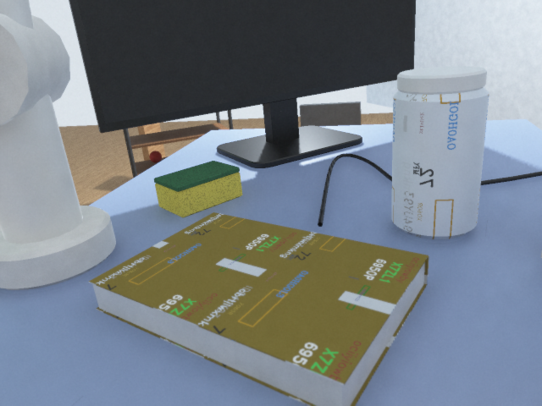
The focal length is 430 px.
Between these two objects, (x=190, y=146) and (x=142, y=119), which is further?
(x=190, y=146)

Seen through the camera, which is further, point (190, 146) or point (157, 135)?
point (157, 135)

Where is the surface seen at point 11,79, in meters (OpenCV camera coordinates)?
(-0.195, -0.092, 0.326)

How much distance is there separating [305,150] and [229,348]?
1.565 ft

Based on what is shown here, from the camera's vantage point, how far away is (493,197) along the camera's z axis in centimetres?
48.0

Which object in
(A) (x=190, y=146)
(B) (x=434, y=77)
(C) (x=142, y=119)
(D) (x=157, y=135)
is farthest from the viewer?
(D) (x=157, y=135)

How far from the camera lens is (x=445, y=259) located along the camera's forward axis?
36.7 centimetres

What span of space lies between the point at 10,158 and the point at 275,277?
242 mm

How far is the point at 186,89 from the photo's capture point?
64.2cm

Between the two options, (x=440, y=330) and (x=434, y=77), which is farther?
(x=434, y=77)

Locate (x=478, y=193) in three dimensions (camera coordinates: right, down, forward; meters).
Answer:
(0.187, -0.009, 0.392)

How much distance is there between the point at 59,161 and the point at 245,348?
0.26m

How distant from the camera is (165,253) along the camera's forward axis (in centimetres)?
36.6

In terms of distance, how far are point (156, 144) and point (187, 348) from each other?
202.3 cm

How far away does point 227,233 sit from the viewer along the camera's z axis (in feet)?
1.29

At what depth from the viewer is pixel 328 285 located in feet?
0.98

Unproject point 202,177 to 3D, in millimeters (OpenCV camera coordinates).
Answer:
(-81, -31, 515)

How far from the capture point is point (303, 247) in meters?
0.35

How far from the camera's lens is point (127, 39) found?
58.3 centimetres

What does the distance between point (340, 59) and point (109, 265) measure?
55.1 cm

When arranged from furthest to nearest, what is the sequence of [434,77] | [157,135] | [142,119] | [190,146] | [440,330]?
[157,135] > [190,146] > [142,119] > [434,77] > [440,330]

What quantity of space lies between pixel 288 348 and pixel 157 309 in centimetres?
9.9

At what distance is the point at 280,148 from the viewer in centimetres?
72.4
